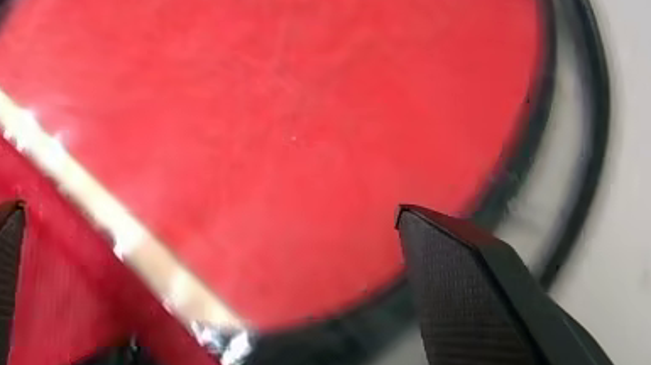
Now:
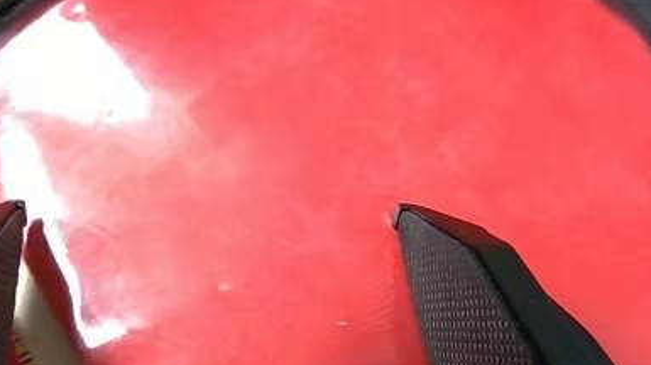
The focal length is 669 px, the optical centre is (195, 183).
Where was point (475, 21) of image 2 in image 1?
out of view
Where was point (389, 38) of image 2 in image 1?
out of view
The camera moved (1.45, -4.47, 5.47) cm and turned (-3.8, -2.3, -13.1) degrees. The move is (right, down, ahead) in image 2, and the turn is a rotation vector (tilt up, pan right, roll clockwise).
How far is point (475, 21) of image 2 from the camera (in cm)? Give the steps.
Match in image 1: out of view, so can't triangulate
Depth ≈ 15.5 cm
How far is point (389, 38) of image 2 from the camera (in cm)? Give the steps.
Match in image 1: out of view, so can't triangulate
Depth ≈ 15.0 cm
